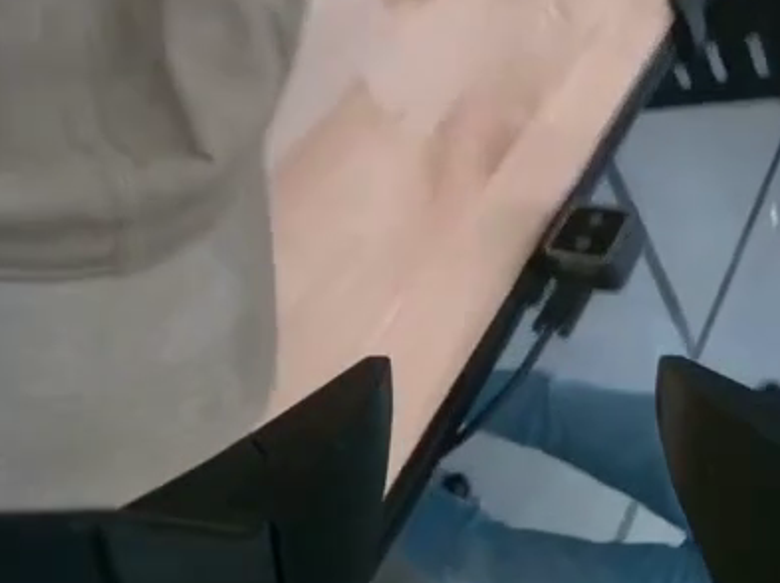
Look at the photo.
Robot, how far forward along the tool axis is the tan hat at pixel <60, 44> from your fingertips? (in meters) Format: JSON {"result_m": 0.078}
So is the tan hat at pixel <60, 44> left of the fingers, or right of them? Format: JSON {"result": "left"}
